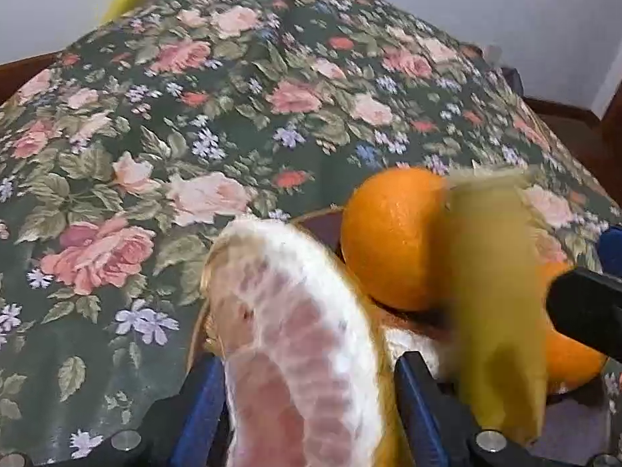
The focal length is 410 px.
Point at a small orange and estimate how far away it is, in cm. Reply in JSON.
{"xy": [391, 215], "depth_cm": 16.4}
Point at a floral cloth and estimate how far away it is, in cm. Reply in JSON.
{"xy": [35, 320], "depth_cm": 15.5}
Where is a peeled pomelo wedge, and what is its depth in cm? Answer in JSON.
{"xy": [309, 380], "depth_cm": 10.5}
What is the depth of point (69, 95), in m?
0.343
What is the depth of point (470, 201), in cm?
13.0
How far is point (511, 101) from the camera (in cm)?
43.0
